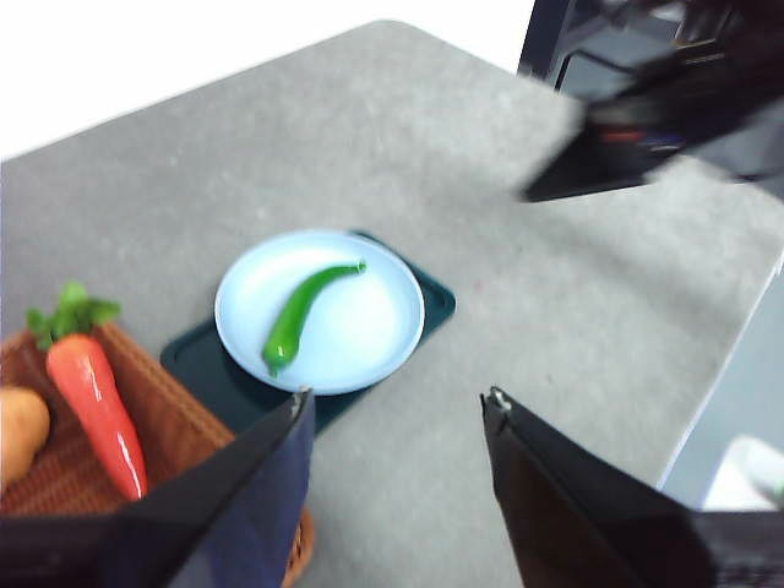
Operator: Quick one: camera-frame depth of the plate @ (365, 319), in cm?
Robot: 57.4
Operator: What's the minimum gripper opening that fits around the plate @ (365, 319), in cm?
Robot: 20.4
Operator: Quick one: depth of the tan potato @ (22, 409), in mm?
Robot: 408
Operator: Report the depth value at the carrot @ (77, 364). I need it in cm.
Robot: 42.9
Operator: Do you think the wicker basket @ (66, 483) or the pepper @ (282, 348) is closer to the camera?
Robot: wicker basket
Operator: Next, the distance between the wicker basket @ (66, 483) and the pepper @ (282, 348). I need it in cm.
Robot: 19.4
